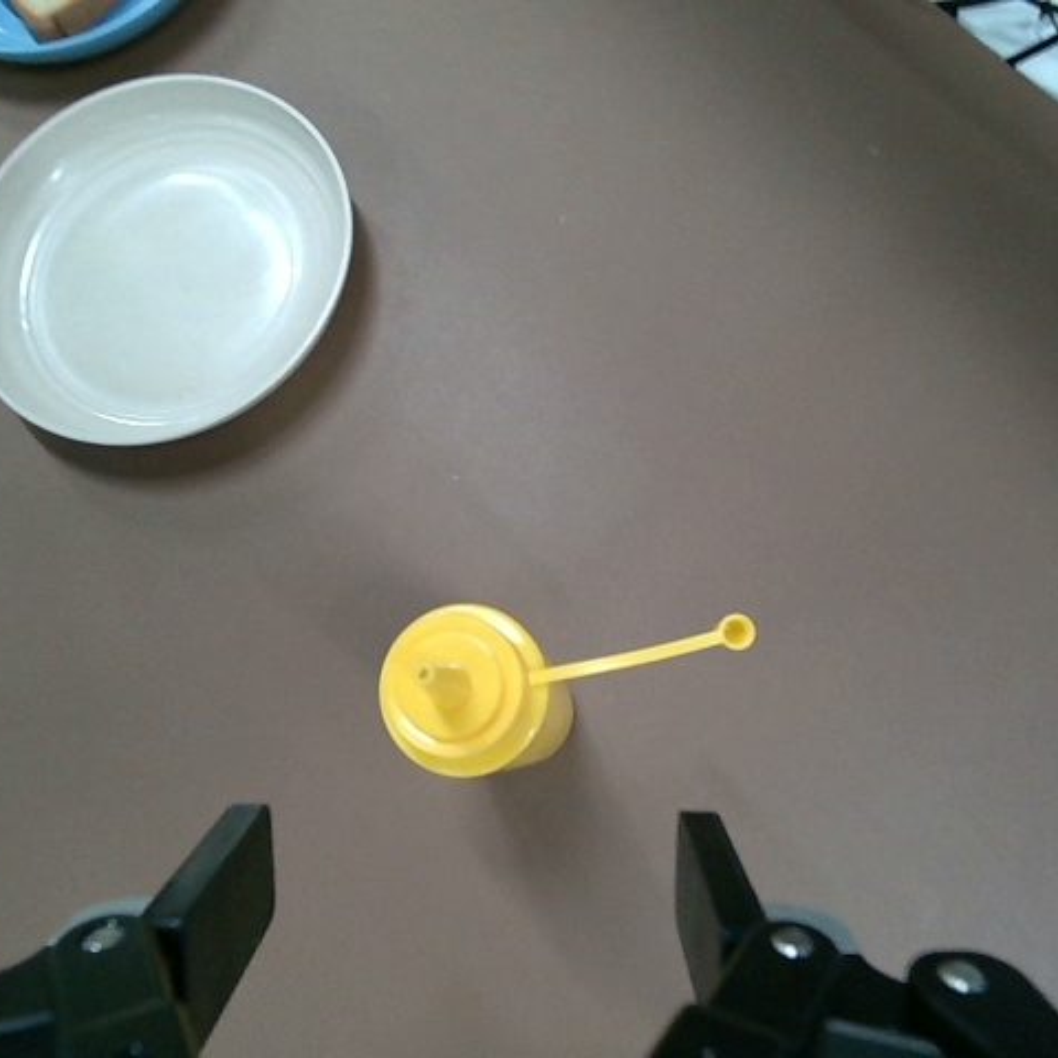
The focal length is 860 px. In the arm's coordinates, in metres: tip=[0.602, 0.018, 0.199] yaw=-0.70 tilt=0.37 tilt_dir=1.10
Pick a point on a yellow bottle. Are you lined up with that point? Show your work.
Yellow bottle: pixel (474, 704)
Spot straight below the gripper: (549, 789)
Offset right in the image: about -0.009 m
Offset up in the image: about 0.029 m
Image right, in the arm's axes = (cos(yaw), sin(yaw)) = (cos(-0.70), sin(-0.70)) = (0.765, -0.644)
Image up, in the arm's axes = (-sin(yaw), cos(yaw)) = (0.644, 0.765)
Move = offset right * image right + offset up * image up = -0.009 * (0.765, -0.644) + 0.029 * (0.644, 0.765) = (0.012, 0.028) m
Target = tip + move = (0.602, 0.018) + (0.012, 0.028) = (0.614, 0.046) m
Length of the move = sqrt(0.012^2 + 0.028^2) = 0.030 m
Lined up (within 0.02 m)? 0.030 >= 0.02, so no
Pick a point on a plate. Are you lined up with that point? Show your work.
Plate: pixel (157, 252)
Spot straight below the gripper: (549, 789)
Offset right in the image: about -0.195 m
Offset up in the image: about 0.263 m
Image right, in the arm's axes = (cos(yaw), sin(yaw)) = (cos(-0.70), sin(-0.70)) = (0.765, -0.644)
Image up, in the arm's axes = (-sin(yaw), cos(yaw)) = (0.644, 0.765)
Move = offset right * image right + offset up * image up = -0.195 * (0.765, -0.644) + 0.263 * (0.644, 0.765) = (0.020, 0.327) m
Target = tip + move = (0.602, 0.018) + (0.020, 0.327) = (0.622, 0.345) m
Length of the move = sqrt(0.020^2 + 0.327^2) = 0.328 m
Lined up (within 0.02 m)? 0.328 >= 0.02, so no
